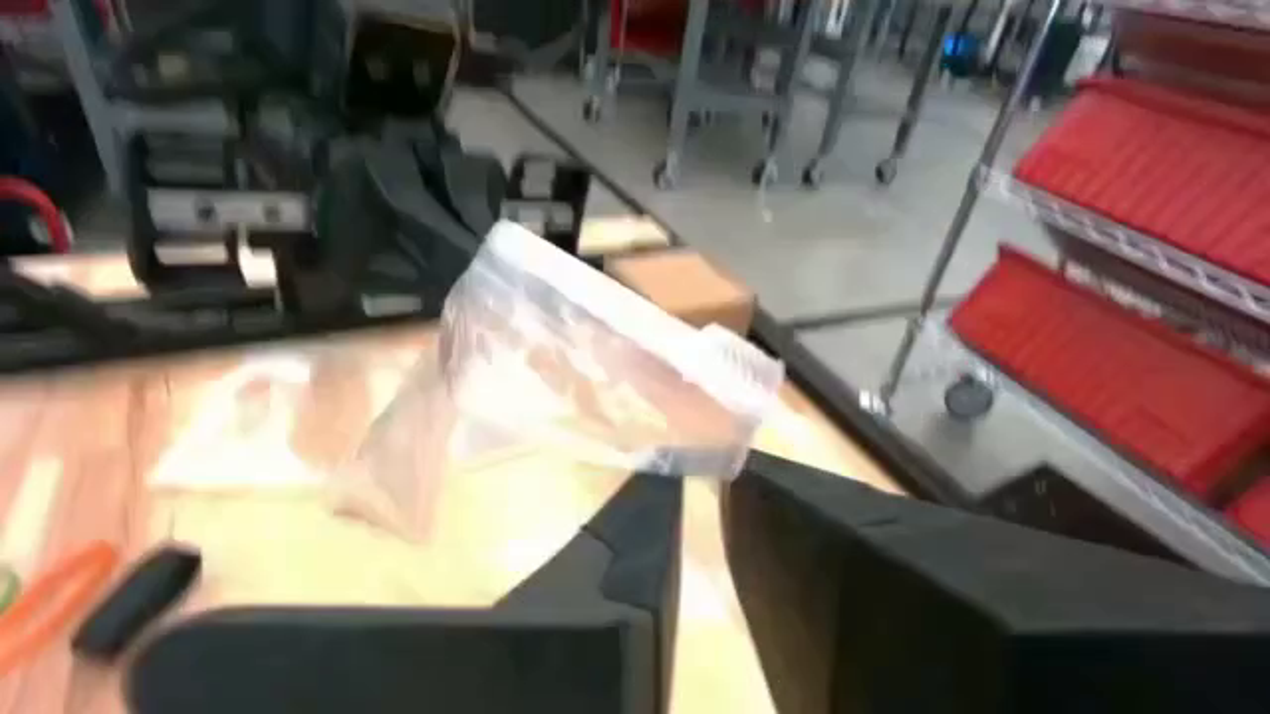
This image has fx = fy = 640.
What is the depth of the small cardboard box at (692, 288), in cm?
63.5
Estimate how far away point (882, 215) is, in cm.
321.6
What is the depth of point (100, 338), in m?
0.466
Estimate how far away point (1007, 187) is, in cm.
120.5
